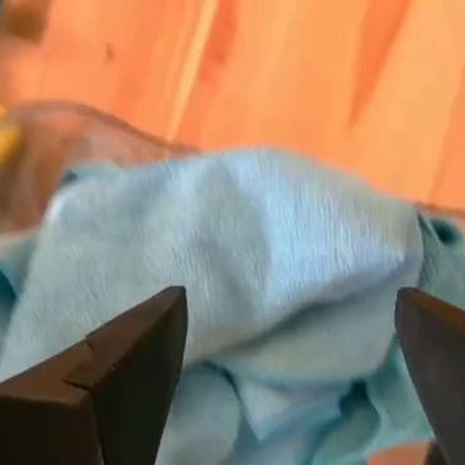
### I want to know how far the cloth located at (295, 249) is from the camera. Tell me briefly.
15.4 cm from the camera.

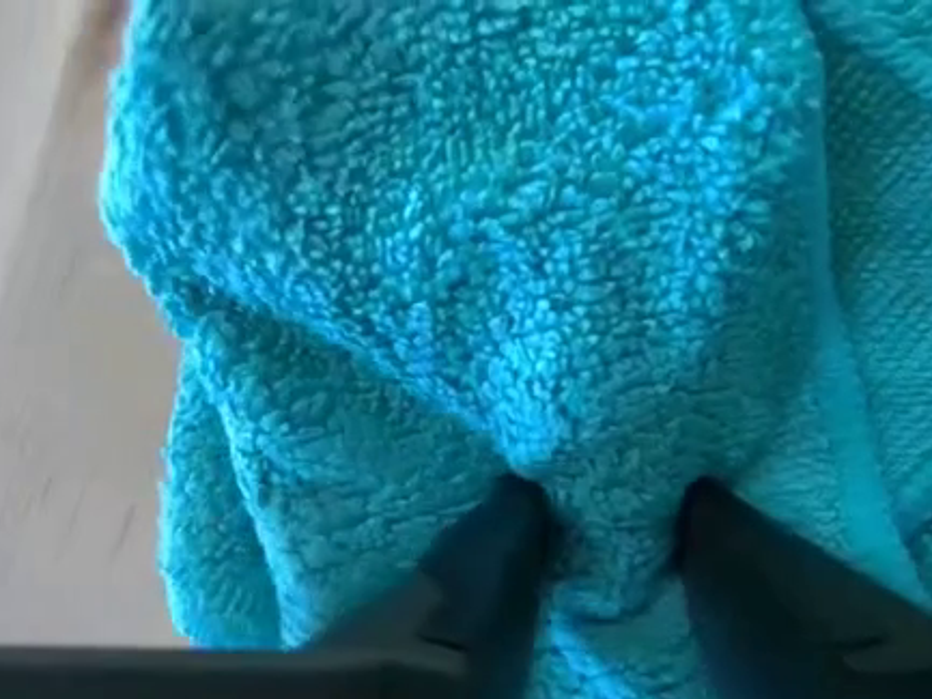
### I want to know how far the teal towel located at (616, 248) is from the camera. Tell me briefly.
8.9 cm from the camera.

